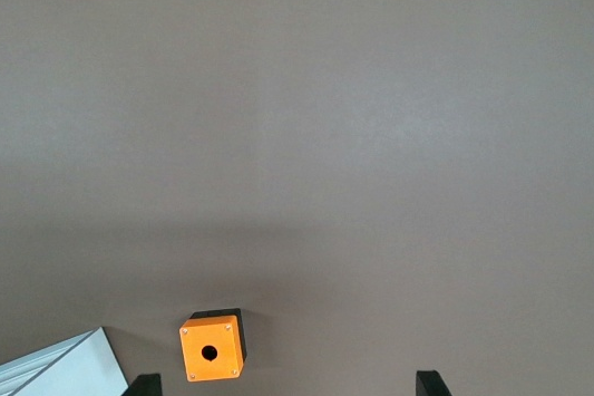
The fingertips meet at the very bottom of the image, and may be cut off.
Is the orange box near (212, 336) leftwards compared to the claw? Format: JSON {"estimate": true}
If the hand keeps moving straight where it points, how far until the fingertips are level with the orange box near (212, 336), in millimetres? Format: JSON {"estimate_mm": 406}
